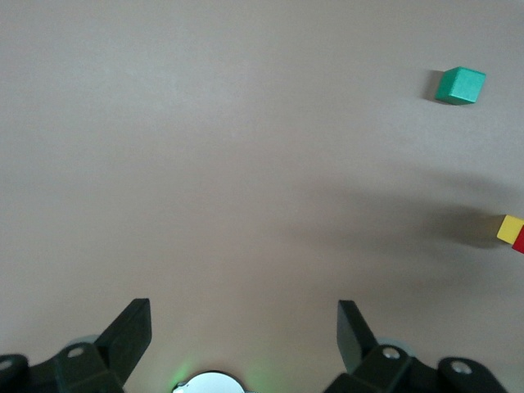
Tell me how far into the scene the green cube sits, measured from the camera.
Approx. 53.3 cm.

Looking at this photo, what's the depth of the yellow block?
Approx. 61.1 cm.

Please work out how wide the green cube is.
Approx. 6.5 cm.

